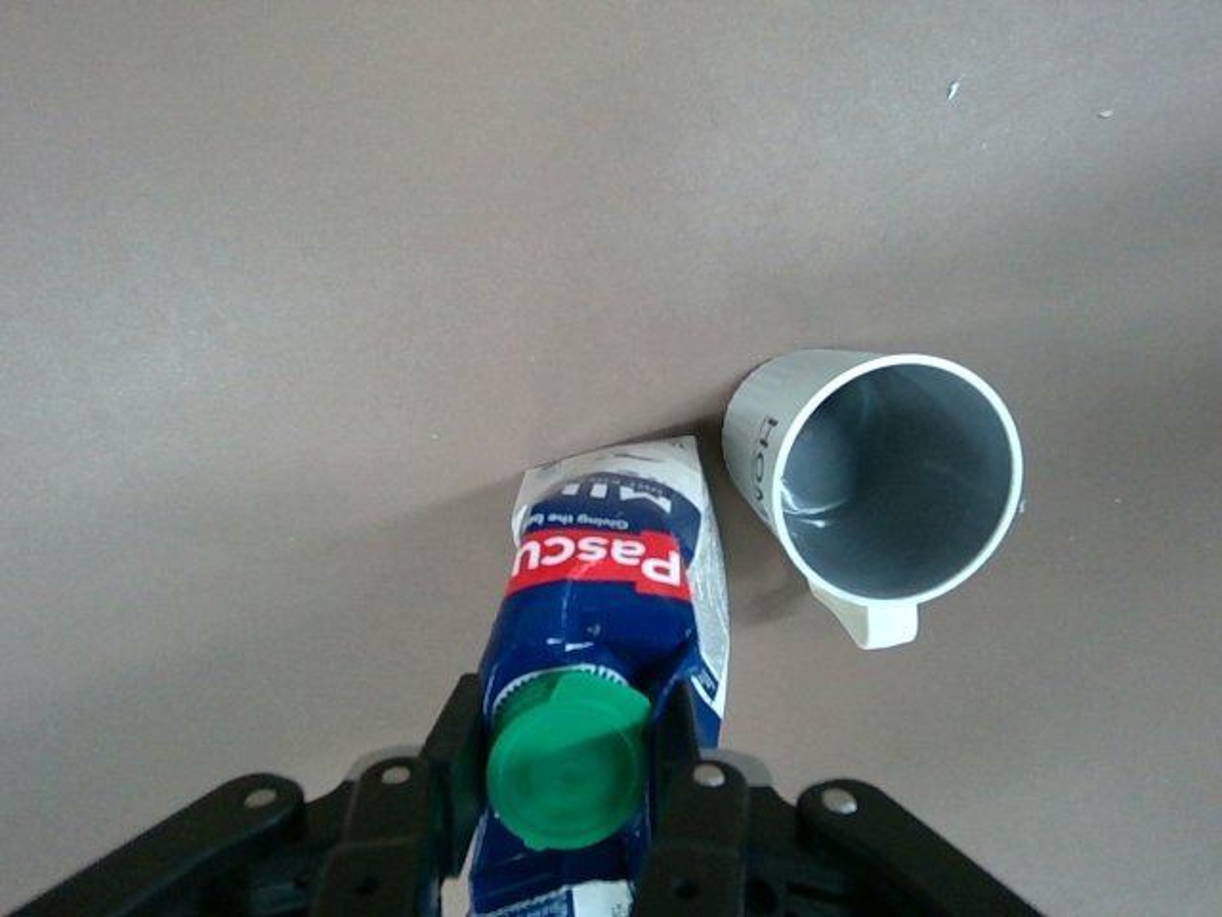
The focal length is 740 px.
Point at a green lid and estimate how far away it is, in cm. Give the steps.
Location: (566, 763)
Endpoints: (562, 848), (571, 671)
Span in the image = √((571 − 562)² + (848 − 671)²) = 177 px
True span ≈ 3.2 cm
Distance = focal length × true span ÷ span in the image = 740 × 3.2 ÷ 177 = 13.4 cm
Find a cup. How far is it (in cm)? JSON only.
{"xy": [881, 463], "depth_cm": 31.5}
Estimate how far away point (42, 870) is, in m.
0.35
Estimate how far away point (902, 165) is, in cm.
30.4
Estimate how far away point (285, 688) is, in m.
0.34
